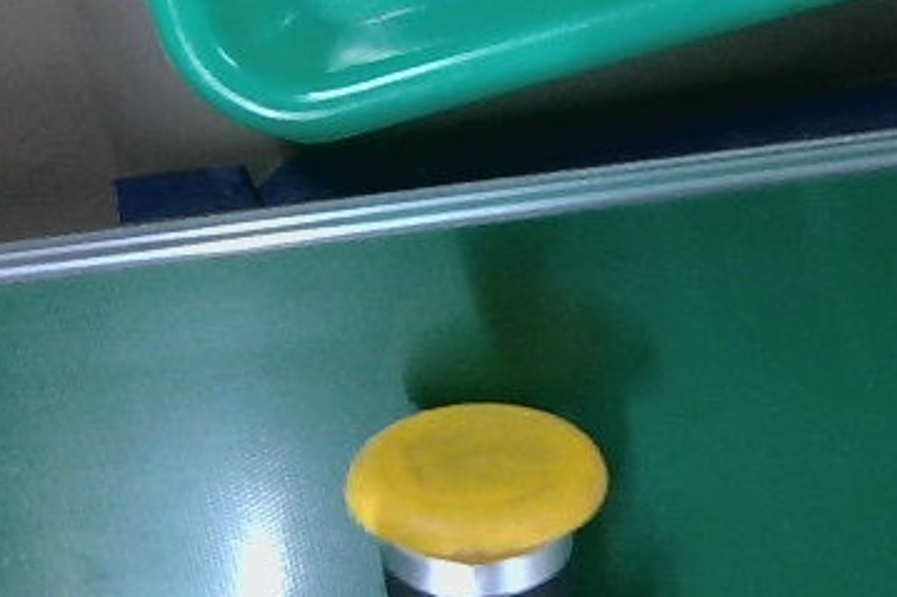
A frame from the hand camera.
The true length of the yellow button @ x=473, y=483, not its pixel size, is 3.9cm.
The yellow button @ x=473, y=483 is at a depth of 17.2cm.
